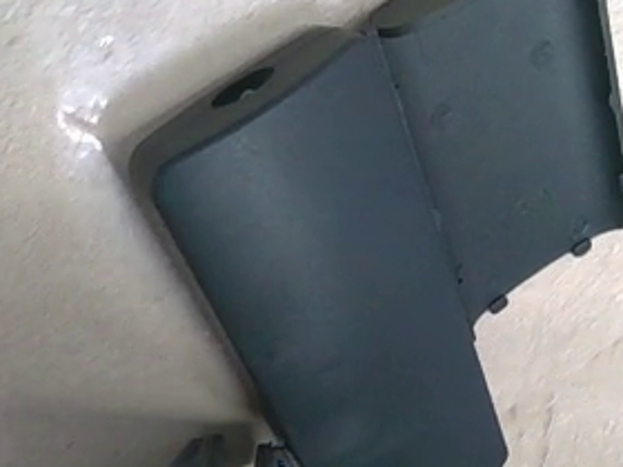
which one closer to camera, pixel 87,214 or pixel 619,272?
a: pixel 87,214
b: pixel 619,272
a
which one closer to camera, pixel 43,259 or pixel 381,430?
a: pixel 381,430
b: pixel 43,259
b
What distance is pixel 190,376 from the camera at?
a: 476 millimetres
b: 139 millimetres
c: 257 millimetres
b
